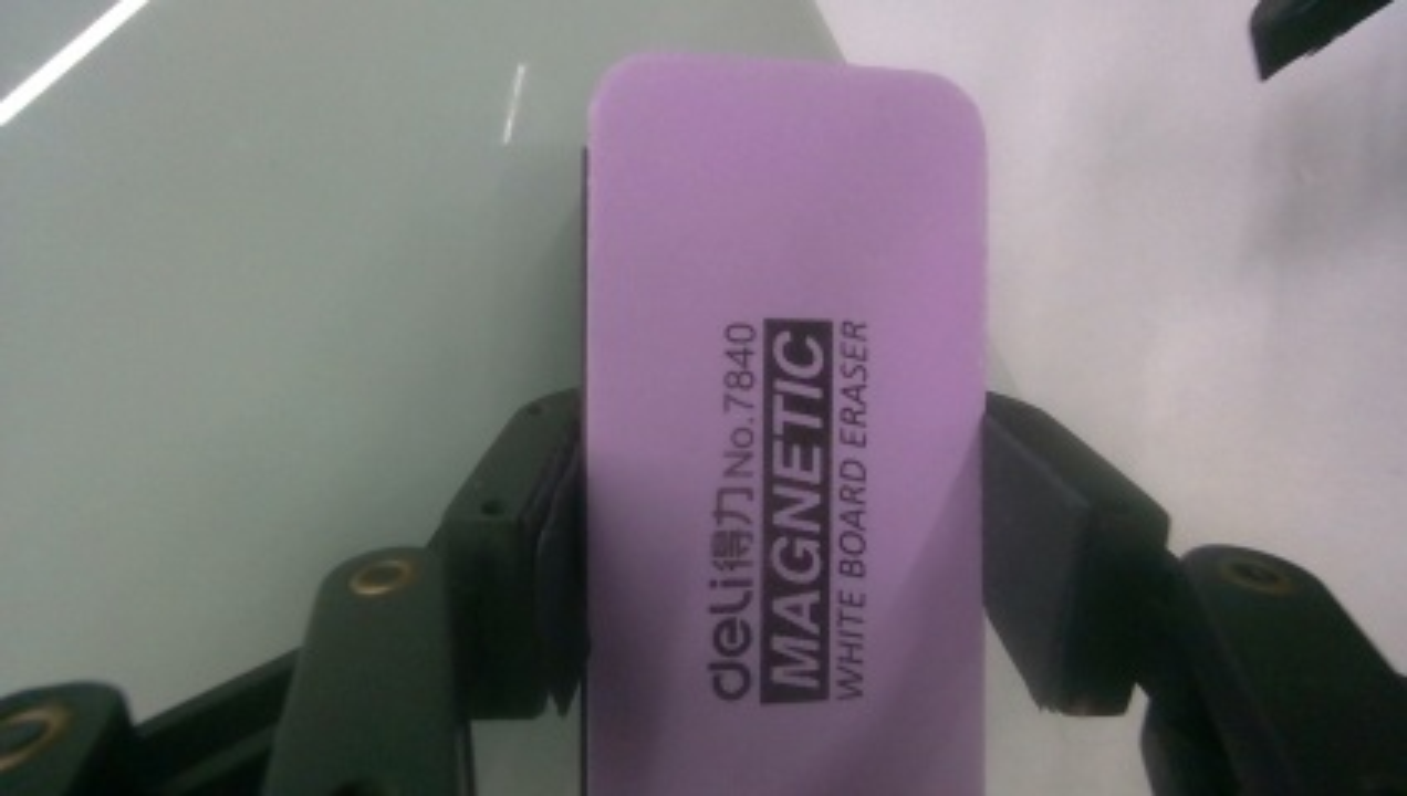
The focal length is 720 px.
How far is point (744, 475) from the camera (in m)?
0.09
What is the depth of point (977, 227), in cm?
9.0
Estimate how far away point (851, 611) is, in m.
0.09
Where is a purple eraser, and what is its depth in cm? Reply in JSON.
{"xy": [788, 174], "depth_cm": 8.7}
